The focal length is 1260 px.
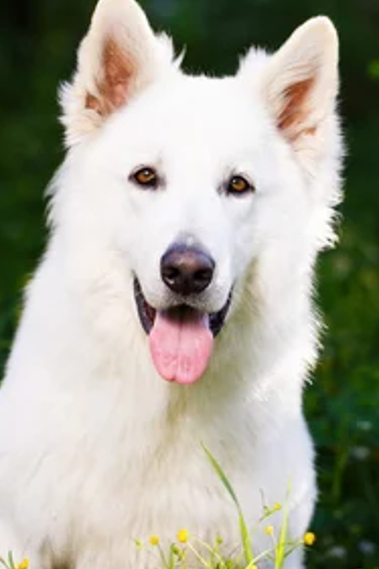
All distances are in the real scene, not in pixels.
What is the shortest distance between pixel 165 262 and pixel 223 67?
747 cm

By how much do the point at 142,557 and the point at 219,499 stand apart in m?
0.22

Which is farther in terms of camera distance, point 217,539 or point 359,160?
point 359,160

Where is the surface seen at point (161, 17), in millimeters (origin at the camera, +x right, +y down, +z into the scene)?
(-208, -1969, 9216)

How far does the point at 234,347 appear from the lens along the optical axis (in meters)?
3.00

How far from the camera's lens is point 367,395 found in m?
4.06

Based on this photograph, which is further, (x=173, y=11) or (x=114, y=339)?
(x=173, y=11)

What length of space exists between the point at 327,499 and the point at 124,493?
1.11 m

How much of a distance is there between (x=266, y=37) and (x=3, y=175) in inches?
137

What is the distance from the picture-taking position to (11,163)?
328 inches

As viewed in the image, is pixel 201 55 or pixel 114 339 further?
pixel 201 55

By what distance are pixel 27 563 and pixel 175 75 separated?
120 centimetres

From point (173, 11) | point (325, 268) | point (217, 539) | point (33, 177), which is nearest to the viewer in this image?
point (217, 539)

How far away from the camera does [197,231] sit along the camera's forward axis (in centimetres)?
270

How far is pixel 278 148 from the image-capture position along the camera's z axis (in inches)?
120

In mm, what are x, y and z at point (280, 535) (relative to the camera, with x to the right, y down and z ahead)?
(193, 532, 2703)

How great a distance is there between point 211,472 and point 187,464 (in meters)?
0.06

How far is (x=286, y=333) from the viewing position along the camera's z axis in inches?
121

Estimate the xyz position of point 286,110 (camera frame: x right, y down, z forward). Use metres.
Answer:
(0.24, -0.43, 3.12)

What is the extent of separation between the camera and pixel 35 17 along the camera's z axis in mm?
10744

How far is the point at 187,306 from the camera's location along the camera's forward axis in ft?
9.10

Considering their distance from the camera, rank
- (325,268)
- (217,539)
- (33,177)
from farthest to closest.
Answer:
(33,177), (325,268), (217,539)

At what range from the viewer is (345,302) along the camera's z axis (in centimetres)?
535
